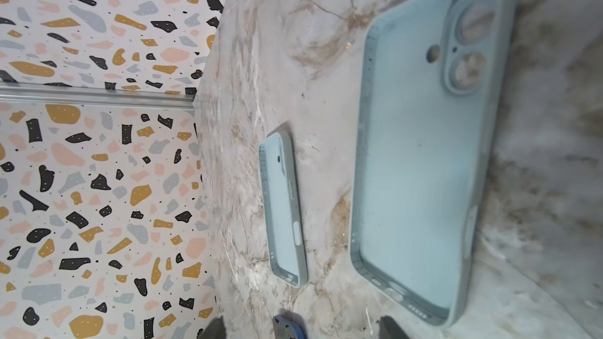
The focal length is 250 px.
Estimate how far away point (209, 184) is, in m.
0.639
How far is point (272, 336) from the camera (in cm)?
34.7
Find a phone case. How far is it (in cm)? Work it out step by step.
Position in the image: (423, 166)
Opposite edges: (357, 129), (490, 152)
Apparent size = √((490 − 357)² + (152 − 129)²) = 135 px
Actual size ≈ 7.7 cm
Depth = focal length × actual size ÷ apparent size = 250 × 7.7 ÷ 135 = 14.3 cm
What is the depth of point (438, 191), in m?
0.128
